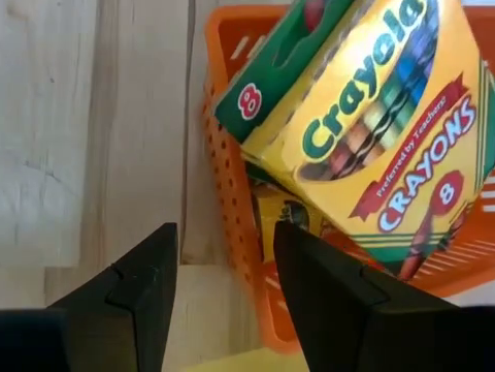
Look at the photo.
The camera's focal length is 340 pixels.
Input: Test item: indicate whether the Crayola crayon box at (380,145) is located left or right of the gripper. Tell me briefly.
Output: I'd say right.
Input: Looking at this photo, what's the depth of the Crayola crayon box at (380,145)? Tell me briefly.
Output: Roughly 98 millimeters.
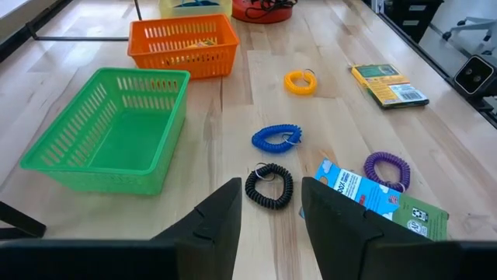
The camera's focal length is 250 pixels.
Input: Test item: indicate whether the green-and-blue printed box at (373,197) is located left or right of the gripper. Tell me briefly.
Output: I'd say right.
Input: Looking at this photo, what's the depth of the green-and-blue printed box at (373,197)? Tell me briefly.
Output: Roughly 227 millimeters.
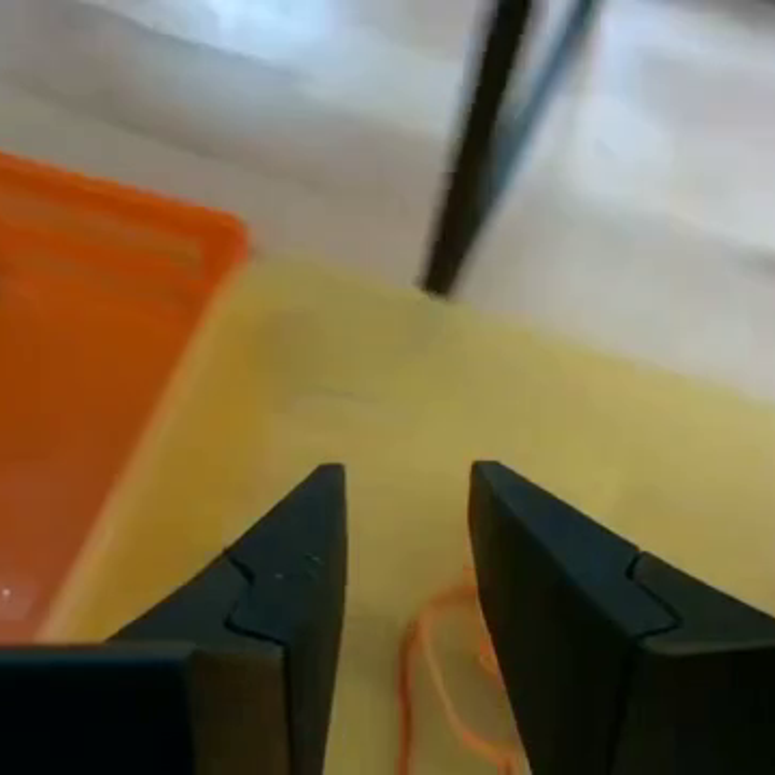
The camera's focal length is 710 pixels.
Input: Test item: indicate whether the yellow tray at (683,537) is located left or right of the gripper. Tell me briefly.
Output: I'd say right.
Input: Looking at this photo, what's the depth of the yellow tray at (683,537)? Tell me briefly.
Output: Roughly 215 millimeters.
